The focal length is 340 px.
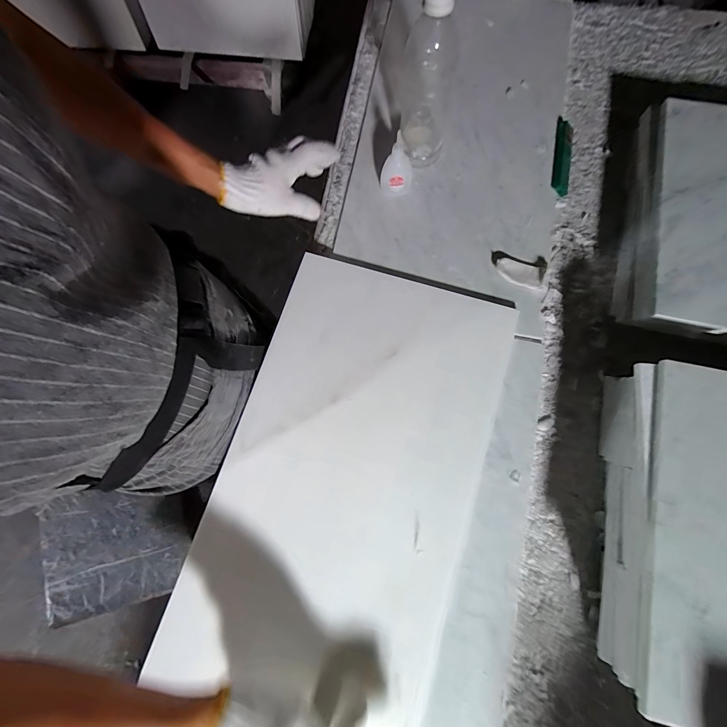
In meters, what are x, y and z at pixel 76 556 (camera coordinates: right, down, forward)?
(-0.480, 0.324, 0.574)

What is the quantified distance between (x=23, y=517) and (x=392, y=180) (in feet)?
4.680

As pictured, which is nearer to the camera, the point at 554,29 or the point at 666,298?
the point at 666,298

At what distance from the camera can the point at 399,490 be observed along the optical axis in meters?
0.426

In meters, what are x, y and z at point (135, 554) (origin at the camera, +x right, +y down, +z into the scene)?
(-0.381, 0.320, 0.574)

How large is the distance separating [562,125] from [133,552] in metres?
0.976

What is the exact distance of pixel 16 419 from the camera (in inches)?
5.91

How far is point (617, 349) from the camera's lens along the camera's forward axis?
1.511 ft

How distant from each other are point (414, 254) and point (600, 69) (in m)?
0.477

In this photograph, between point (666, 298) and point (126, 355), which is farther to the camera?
point (666, 298)

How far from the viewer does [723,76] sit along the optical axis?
0.557 metres

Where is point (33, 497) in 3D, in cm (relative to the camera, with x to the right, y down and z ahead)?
(-16.7, 6.8, 17.3)

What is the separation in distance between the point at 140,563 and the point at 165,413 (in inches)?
16.94

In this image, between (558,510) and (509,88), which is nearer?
(558,510)

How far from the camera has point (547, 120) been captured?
54.6 centimetres

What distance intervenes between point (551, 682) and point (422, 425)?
31.7cm

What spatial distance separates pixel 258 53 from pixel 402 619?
1.911 m

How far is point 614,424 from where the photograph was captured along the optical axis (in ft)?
1.339

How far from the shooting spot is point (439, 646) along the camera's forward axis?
38.3 centimetres

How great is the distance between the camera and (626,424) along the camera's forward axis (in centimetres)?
39.0

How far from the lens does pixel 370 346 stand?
0.457 m

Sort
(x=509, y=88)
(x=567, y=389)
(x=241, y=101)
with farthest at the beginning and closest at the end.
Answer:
(x=241, y=101)
(x=509, y=88)
(x=567, y=389)

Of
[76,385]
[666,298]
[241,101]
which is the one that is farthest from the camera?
[241,101]
